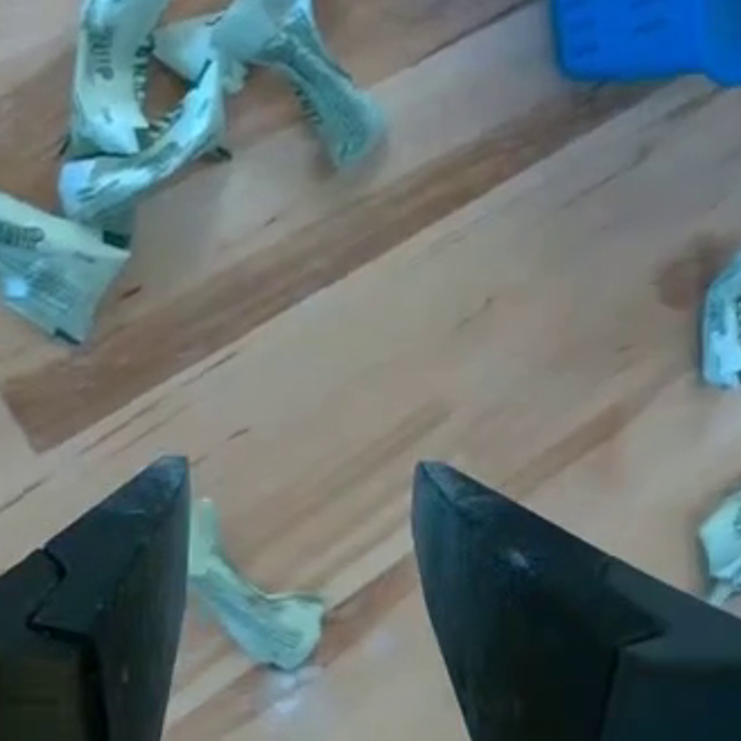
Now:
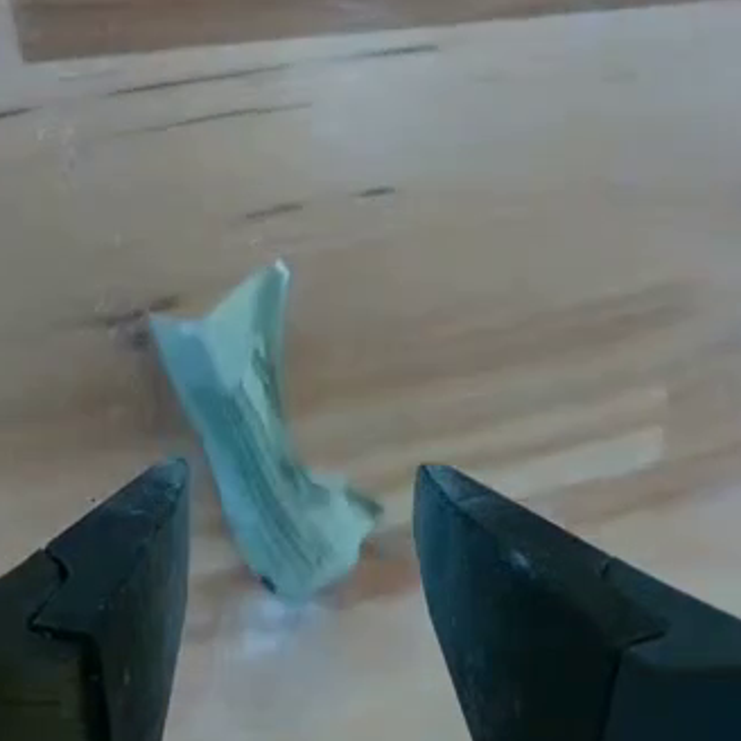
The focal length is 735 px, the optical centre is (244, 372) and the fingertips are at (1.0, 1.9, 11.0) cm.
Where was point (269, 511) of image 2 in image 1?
[255, 626]
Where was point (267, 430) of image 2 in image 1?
[233, 583]
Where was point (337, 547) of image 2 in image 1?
[305, 630]
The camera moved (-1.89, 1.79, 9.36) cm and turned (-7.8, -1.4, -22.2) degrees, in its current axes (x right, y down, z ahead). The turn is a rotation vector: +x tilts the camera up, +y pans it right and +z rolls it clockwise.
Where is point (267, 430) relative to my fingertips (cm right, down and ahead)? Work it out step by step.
In image 1: (233, 583)
Lens distortion: small
Without the rotation = (233, 583) rotated by (7.8, 1.4, 22.2) degrees = (193, 465)
Shift in x = 193 − 267 = -74 px
Pixels from centre = 193 − 244 = -51 px
Depth = (focal length × move right − pixels from centre × move ahead) / shift = (735 × (-1.89) − (-51) × 9.36) / (-74) = (-1389.15 − (-477.36)) / (-74) = -911.79 / (-74) = 12.3 cm
Right of the camera = (x − centre x) × depth / focal length = (267 − 244) × 12.3 / 735 = 0.4 cm
Down from the camera = (y − centre y) × depth / focal length = (430 − 372) × 12.3 / 735 = 1.0 cm
Offset = (right, down, depth) − fingertips = (0.4, 1.0, 12.3) − (1.0, 1.9, 11.0) = (-0.6, -0.9, 1.3) cm
Between the fingers? no
